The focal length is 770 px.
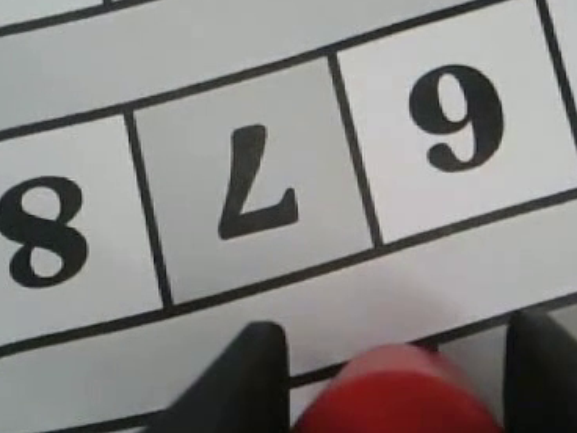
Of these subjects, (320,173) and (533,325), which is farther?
(320,173)

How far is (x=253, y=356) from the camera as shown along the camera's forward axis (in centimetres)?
10.3

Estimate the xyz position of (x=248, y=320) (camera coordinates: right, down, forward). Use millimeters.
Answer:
(-8, 22, 168)

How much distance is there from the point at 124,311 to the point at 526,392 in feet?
0.32

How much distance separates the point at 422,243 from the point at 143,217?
61 millimetres

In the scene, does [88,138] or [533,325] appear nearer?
[533,325]

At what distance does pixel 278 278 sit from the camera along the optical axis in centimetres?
16.8

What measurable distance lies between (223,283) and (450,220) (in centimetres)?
5.1

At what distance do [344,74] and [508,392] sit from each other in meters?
0.08

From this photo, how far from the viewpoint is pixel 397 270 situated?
16.4 centimetres

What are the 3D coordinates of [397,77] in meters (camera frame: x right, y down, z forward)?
(0.024, -0.031, 0.168)

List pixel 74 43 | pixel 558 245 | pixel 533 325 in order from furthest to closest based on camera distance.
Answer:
1. pixel 74 43
2. pixel 558 245
3. pixel 533 325

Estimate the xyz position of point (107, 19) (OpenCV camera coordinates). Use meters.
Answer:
(-0.041, -0.045, 0.180)

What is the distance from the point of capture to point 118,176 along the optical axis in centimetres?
17.6

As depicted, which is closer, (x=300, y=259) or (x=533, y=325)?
(x=533, y=325)

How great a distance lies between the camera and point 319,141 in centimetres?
17.0

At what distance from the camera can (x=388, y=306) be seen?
16.4 cm

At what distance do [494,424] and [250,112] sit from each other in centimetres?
9.3

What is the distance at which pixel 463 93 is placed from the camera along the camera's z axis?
166mm

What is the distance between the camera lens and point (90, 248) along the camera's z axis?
0.17 metres

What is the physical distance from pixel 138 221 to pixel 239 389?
8.7 cm

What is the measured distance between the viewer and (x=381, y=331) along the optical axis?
0.16 m

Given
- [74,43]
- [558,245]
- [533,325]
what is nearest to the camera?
[533,325]
